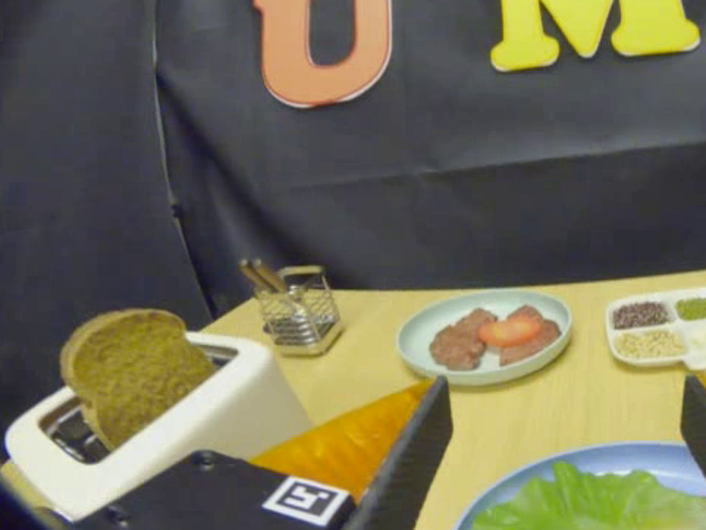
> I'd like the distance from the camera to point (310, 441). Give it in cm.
It's 12.2 cm away.
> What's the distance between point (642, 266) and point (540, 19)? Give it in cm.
I get 51.1 cm.
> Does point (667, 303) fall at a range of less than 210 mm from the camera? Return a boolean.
False
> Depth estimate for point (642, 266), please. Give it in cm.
Roughly 67.7 cm from the viewpoint.
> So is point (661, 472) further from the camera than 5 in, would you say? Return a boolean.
True
